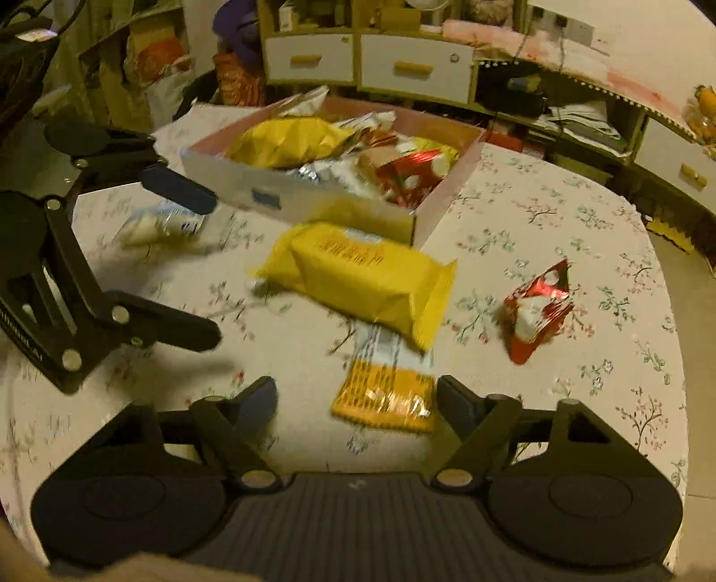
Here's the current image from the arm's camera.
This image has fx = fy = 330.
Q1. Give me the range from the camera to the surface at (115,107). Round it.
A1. 1.50 m.

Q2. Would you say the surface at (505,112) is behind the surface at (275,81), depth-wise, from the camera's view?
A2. No.

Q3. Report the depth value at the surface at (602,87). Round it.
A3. 0.60 m.

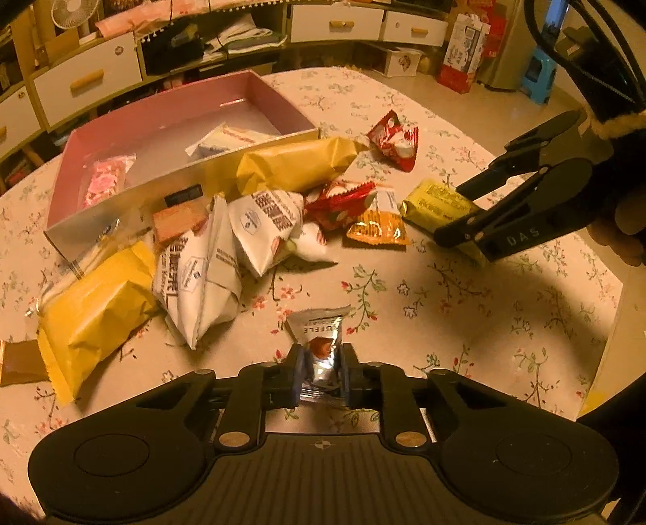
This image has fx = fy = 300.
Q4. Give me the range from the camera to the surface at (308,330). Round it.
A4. 0.15 m.

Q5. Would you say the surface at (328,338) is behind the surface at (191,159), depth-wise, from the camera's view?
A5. No.

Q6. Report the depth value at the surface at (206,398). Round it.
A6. 0.08 m.

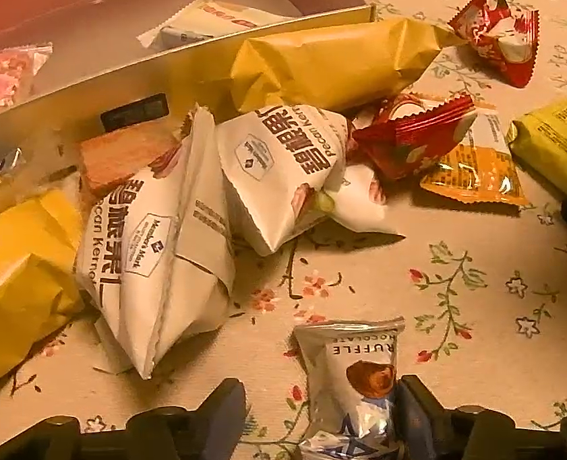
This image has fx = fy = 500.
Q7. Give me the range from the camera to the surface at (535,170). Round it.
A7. 0.22 m.

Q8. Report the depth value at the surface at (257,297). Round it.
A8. 0.19 m.

